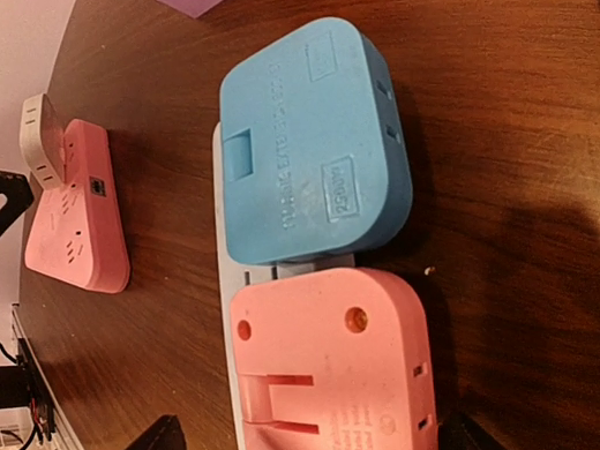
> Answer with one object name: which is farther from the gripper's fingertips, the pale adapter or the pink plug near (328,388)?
the pale adapter
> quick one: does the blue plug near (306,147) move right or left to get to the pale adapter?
left
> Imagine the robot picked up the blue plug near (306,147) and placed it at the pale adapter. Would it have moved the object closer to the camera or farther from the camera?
farther
